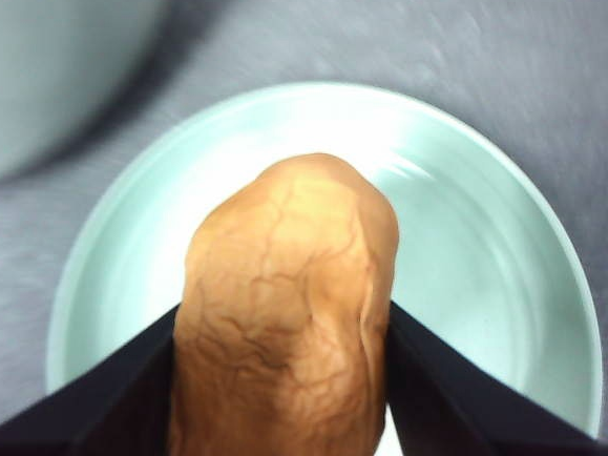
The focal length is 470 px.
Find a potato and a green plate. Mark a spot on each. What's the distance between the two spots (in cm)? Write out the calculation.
Potato: pixel (282, 316), depth ≈ 9.1 cm
Green plate: pixel (489, 274), depth ≈ 18.2 cm
Difference across the image ≈ 8.0 cm
Depth difference = 18.2 - 9.1 = 9.1 cm
Total distance = √(difference across the image² + depth difference²) = √(8.0² + 9.1²) = 12.1 cm
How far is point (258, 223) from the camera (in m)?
0.098
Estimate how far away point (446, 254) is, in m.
0.190
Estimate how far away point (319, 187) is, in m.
0.102
